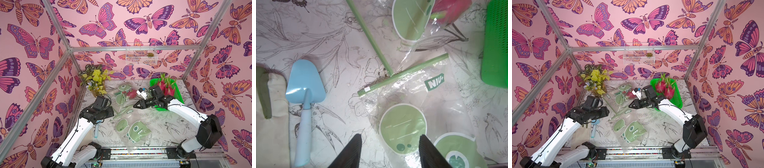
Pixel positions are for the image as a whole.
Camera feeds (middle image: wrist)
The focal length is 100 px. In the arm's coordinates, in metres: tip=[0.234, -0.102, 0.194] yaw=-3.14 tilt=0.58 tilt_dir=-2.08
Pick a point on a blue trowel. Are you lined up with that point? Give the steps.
Blue trowel: at (306, 82)
Where the gripper would land: (370, 104)
Gap right in the image ≈ -0.134 m
Gap up in the image ≈ 0.052 m
Image right, in the arm's axes = (cos(yaw), sin(yaw)) = (cos(-3.14), sin(-3.14)) = (-1.000, -0.002)
Image up, in the arm's axes = (-sin(yaw), cos(yaw)) = (0.002, -1.000)
Move = gap right × image right + gap up × image up = -0.134 × (-1.000, -0.002) + 0.052 × (0.002, -1.000) = (0.134, -0.052) m
Goal = tip + move = (0.234, -0.102) + (0.134, -0.052) = (0.368, -0.154) m
Length of the move = √(0.134² + (-0.052)²) = 0.144 m
Lined up (within 0.02 m)? 0.144 ≥ 0.02, so no
